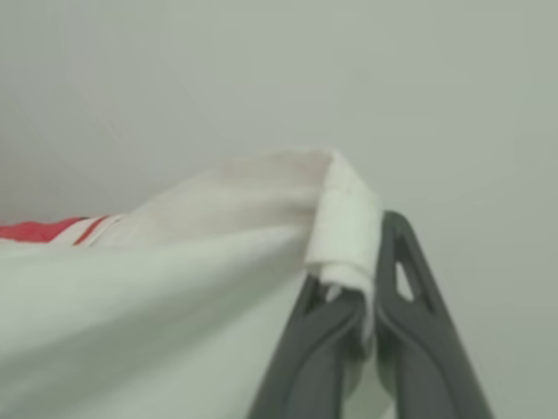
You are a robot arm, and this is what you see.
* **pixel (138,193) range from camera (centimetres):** 36.9
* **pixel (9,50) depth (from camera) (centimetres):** 34.9
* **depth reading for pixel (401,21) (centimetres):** 31.6
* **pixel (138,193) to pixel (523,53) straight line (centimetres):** 25.2
